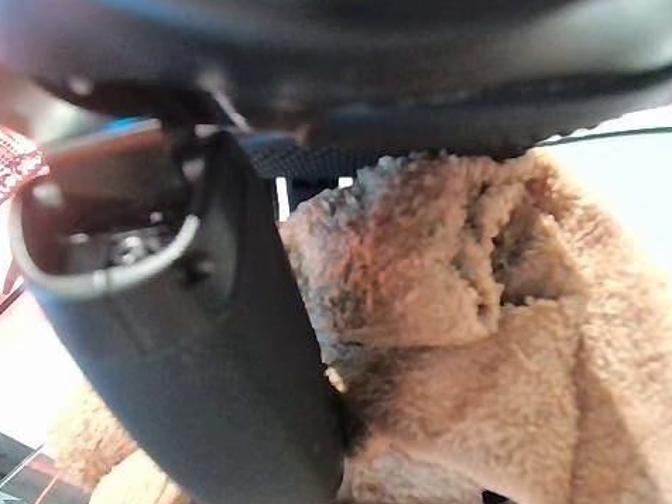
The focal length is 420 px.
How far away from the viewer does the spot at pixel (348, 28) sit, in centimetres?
The spot at pixel (348, 28) lies at roughly 4.5 cm from the camera.
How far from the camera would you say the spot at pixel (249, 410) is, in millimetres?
The spot at pixel (249, 410) is at a depth of 59 mm.
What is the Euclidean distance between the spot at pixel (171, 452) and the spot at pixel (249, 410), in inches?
The distance separating the spot at pixel (171, 452) and the spot at pixel (249, 410) is roughly 0.6 in.
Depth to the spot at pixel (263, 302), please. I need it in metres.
The camera is separated from the spot at pixel (263, 302) by 0.057 m.
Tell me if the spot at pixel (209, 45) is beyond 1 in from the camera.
yes
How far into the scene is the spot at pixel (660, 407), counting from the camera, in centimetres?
The range from the camera to the spot at pixel (660, 407) is 7.4 cm.
